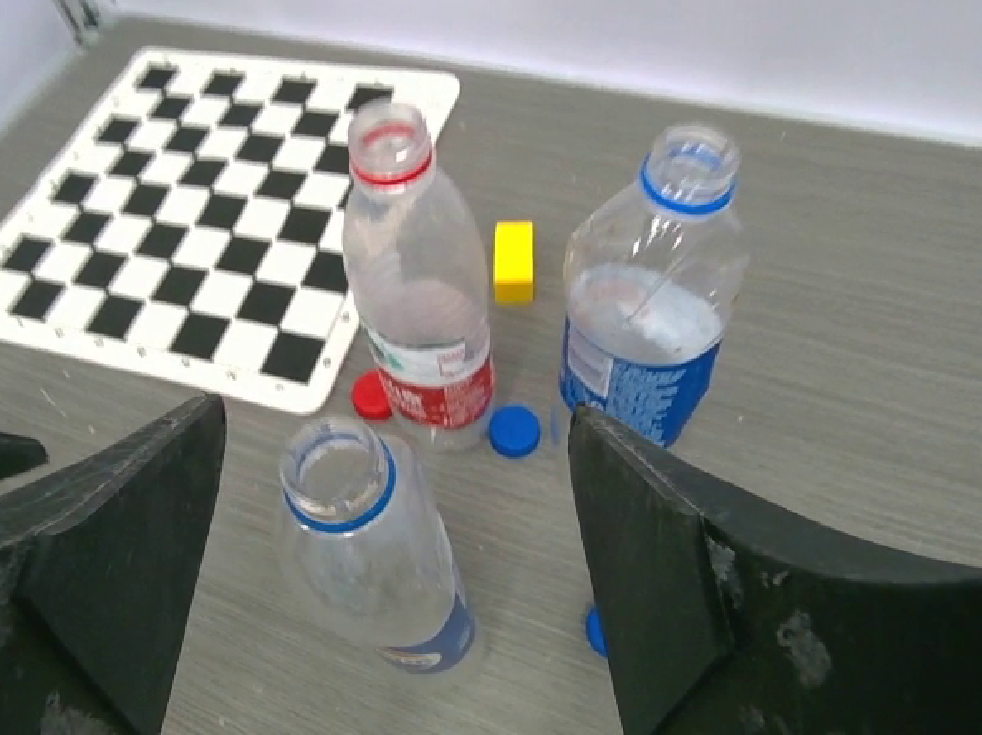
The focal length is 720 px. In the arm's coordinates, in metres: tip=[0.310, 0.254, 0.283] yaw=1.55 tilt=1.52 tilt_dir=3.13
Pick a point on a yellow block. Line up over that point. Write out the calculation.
Yellow block: at (512, 230)
Where the gripper would land: (486, 680)
Gap right in the image ≈ 0.038 m
Gap up in the image ≈ 0.273 m
Image right, in the arm's axes = (cos(yaw), sin(yaw)) = (cos(1.55), sin(1.55)) = (0.021, 1.000)
Image up, in the arm's axes = (-sin(yaw), cos(yaw)) = (-1.000, 0.021)
Move = gap right · image right + gap up · image up = 0.038 · (0.021, 1.000) + 0.273 · (-1.000, 0.021) = (-0.272, 0.044) m
New position = tip + move = (0.310, 0.254) + (-0.272, 0.044) = (0.038, 0.298) m
Length of the move = √((-0.272)² + 0.044²) = 0.276 m
Lined up before moving (within 0.02 m)? 0.276 ≥ 0.02, so no
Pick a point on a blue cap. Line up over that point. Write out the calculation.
Blue cap: at (517, 432)
Where the gripper would land: (486, 680)
Gap right in the image ≈ 0.027 m
Gap up in the image ≈ 0.130 m
Image right, in the arm's axes = (cos(yaw), sin(yaw)) = (cos(1.55), sin(1.55)) = (0.021, 1.000)
Image up, in the arm's axes = (-sin(yaw), cos(yaw)) = (-1.000, 0.021)
Move = gap right · image right + gap up · image up = 0.027 · (0.021, 1.000) + 0.130 · (-1.000, 0.021) = (-0.129, 0.030) m
New position = tip + move = (0.310, 0.254) + (-0.129, 0.030) = (0.181, 0.284) m
Length of the move = √((-0.129)² + 0.030²) = 0.132 m
Lined up before moving (within 0.02 m)? 0.132 ≥ 0.02, so no
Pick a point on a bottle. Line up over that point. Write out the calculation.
Bottle: at (658, 255)
Where the gripper would land: (486, 680)
Gap right in the image ≈ 0.082 m
Gap up in the image ≈ 0.100 m
Image right, in the arm's axes = (cos(yaw), sin(yaw)) = (cos(1.55), sin(1.55)) = (0.021, 1.000)
Image up, in the arm's axes = (-sin(yaw), cos(yaw)) = (-1.000, 0.021)
Move = gap right · image right + gap up · image up = 0.082 · (0.021, 1.000) + 0.100 · (-1.000, 0.021) = (-0.098, 0.084) m
New position = tip + move = (0.310, 0.254) + (-0.098, 0.084) = (0.212, 0.338) m
Length of the move = √((-0.098)² + 0.084²) = 0.129 m
Lined up before moving (within 0.02 m)? 0.129 ≥ 0.02, so no
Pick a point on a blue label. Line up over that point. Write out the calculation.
Blue label: at (648, 396)
Where the gripper would land: (486, 680)
Gap right in the image ≈ 0.083 m
Gap up in the image ≈ 0.087 m
Image right, in the arm's axes = (cos(yaw), sin(yaw)) = (cos(1.55), sin(1.55)) = (0.021, 1.000)
Image up, in the arm's axes = (-sin(yaw), cos(yaw)) = (-1.000, 0.021)
Move = gap right · image right + gap up · image up = 0.083 · (0.021, 1.000) + 0.087 · (-1.000, 0.021) = (-0.085, 0.085) m
New position = tip + move = (0.310, 0.254) + (-0.085, 0.085) = (0.225, 0.339) m
Length of the move = √((-0.085)² + 0.085²) = 0.120 m
Lined up before moving (within 0.02 m)? 0.120 ≥ 0.02, so no
